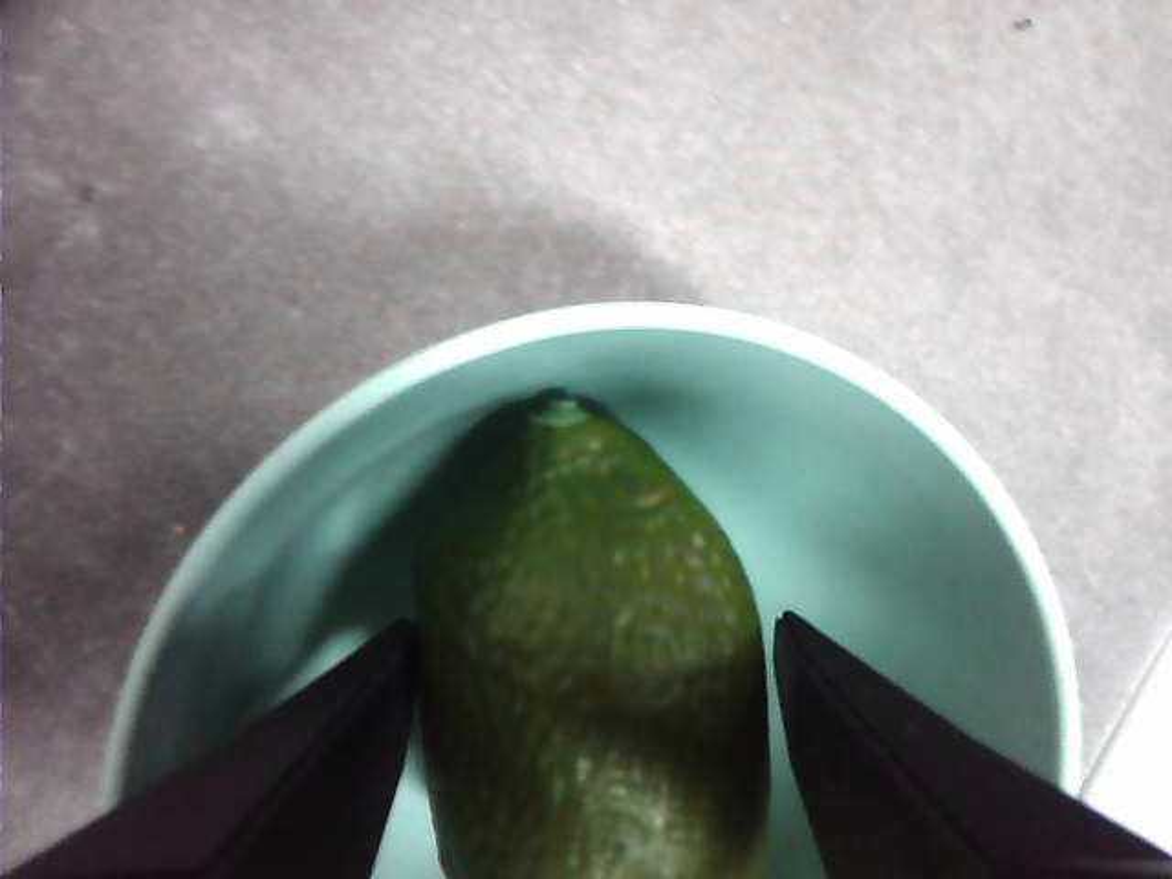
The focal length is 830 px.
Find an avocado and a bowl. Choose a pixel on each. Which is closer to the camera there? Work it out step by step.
Avocado: pixel (592, 658), depth ≈ 9.6 cm
Bowl: pixel (868, 522), depth ≈ 12.9 cm
Depths: 9.6 < 12.9
Closer to the camera: avocado
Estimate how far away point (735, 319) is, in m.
0.101
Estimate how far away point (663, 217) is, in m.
0.159
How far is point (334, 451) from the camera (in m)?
0.098
